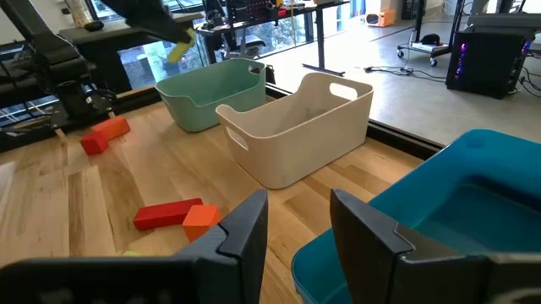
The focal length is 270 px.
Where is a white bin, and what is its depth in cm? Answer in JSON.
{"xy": [288, 136], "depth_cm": 30.7}
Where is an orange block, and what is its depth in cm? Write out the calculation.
Location: (204, 216)
Edges: (184, 230), (215, 206)
Size in the image = sqrt((215 - 184)^2 + (230 - 206)^2) = 39 px
Real size: about 3.9 cm
Depth = focal length * real size / size in the image = 270 * 3.9 / 39 = 27.0 cm
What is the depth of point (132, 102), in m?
0.68
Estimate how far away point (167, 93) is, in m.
0.57
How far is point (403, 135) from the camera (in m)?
0.38
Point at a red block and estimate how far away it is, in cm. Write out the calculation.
Location: (166, 214)
Edges: (166, 204), (170, 225)
Size in the image = sqrt((170 - 166)^2 + (225 - 204)^2) = 21 px
Real size: about 2.5 cm
Depth = focal length * real size / size in the image = 270 * 2.5 / 21 = 32.1 cm
